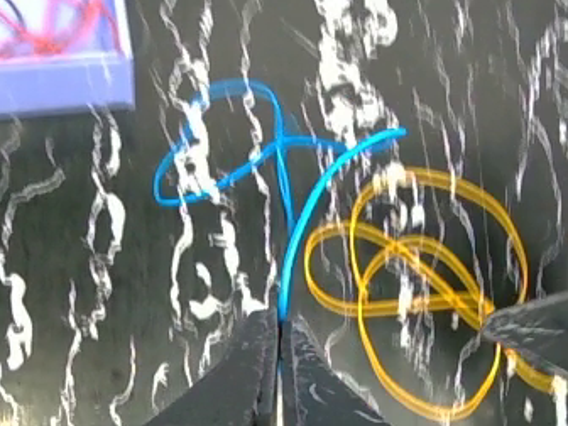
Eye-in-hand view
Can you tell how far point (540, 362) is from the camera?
~32.2 cm
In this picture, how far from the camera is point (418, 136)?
~45.2 cm
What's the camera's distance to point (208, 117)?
~42.8 cm
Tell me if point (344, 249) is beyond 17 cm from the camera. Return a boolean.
True
